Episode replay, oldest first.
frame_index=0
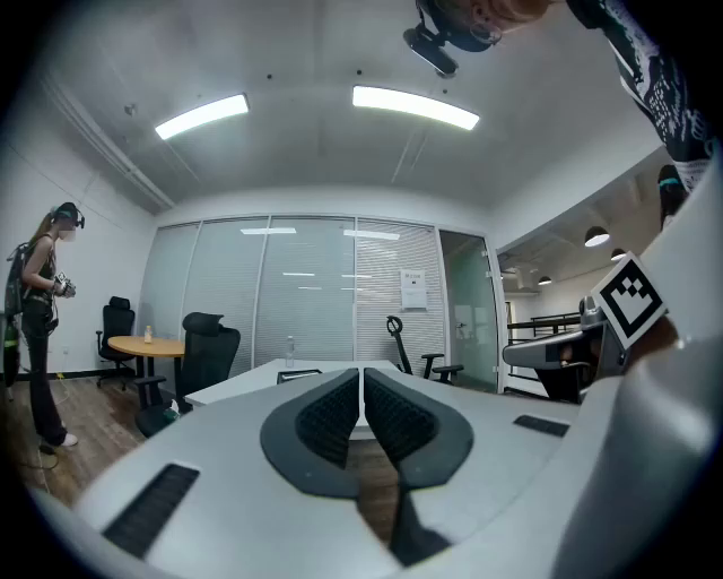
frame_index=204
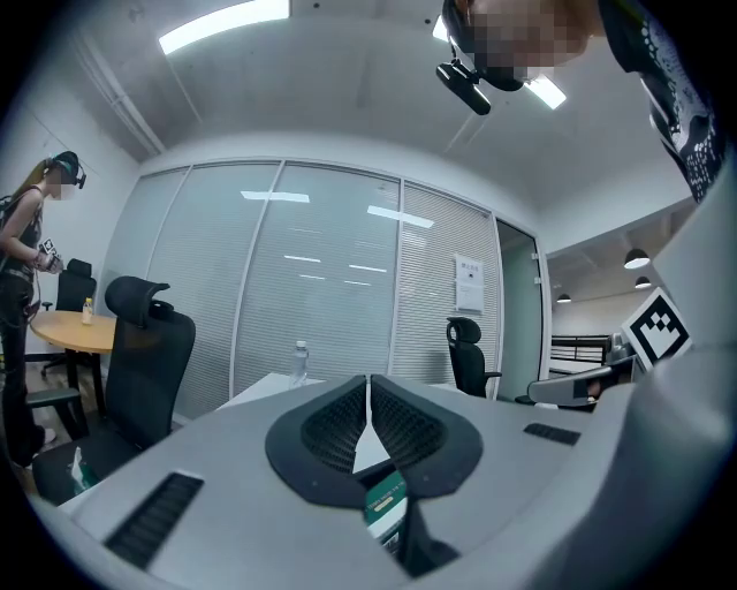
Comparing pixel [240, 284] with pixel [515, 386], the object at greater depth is pixel [515, 386].
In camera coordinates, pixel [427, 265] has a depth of 1.32 metres.
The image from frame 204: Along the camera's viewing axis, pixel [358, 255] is 1.23 metres out.
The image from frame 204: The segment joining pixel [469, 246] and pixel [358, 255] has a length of 1.04 metres.
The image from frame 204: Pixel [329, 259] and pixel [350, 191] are 0.63 metres apart.
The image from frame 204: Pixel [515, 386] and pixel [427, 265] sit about 1.95 metres from each other.
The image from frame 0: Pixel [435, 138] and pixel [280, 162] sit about 2.34 metres from each other.
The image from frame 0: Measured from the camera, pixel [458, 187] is 2.33 metres away.
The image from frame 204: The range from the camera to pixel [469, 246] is 1.44 metres.
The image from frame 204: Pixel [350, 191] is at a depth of 1.31 metres.
